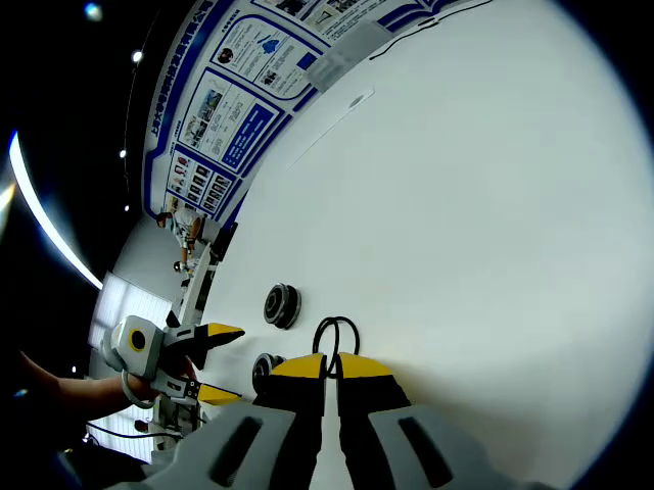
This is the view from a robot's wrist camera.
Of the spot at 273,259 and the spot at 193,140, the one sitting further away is the spot at 193,140.
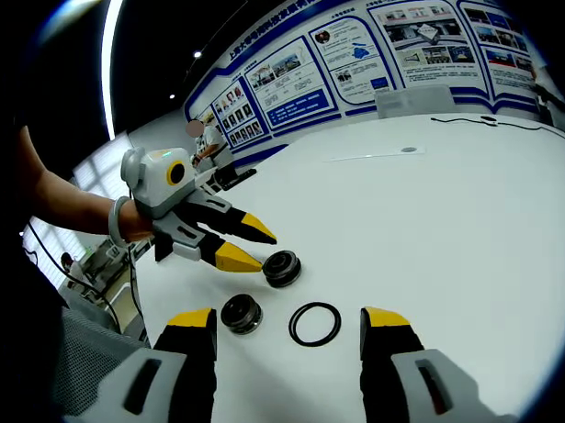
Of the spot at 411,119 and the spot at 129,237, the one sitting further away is the spot at 411,119.
